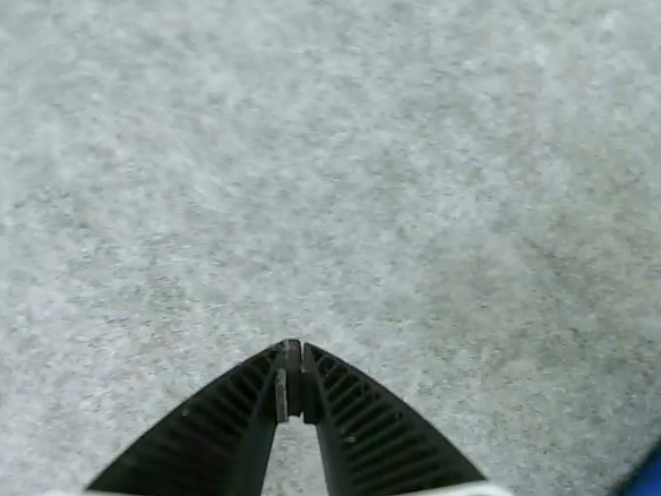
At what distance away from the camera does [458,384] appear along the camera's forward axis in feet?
0.71

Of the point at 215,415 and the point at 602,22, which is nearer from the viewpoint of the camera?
the point at 215,415

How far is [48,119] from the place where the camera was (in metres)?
0.19

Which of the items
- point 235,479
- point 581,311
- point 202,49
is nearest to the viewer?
point 235,479

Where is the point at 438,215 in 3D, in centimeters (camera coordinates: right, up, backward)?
(4.2, 1.3, -20.1)

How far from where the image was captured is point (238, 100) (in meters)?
0.19

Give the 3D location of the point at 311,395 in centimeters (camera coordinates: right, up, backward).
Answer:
(-0.4, -3.3, -11.5)

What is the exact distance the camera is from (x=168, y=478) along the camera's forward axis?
0.08 meters

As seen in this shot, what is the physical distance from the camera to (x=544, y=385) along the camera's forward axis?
8.55 inches

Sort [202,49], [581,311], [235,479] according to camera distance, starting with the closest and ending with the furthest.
[235,479]
[202,49]
[581,311]

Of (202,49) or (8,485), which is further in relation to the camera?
(8,485)

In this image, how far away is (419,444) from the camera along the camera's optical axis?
3.55 inches

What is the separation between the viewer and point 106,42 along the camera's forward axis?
0.602 feet

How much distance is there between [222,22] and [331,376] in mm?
134

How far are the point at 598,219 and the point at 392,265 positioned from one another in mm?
81

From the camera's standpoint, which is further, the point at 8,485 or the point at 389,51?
the point at 8,485

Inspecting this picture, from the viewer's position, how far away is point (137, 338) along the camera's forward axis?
0.685 feet

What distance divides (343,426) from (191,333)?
128 millimetres

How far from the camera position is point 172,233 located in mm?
200

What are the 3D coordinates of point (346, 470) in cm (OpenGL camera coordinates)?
(0.3, -3.7, -8.5)

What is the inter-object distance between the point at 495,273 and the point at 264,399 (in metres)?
0.13

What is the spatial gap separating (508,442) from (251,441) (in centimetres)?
16.4

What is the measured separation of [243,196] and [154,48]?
0.06m
